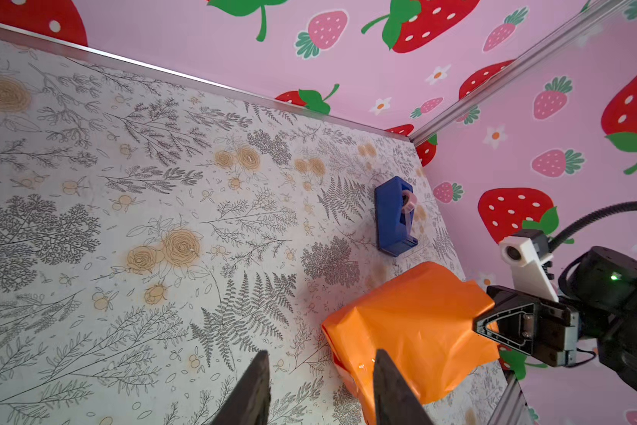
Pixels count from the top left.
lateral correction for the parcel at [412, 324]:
Right.
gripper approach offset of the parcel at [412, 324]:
16 cm.
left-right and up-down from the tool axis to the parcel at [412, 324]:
11 cm to the right, 16 cm down.
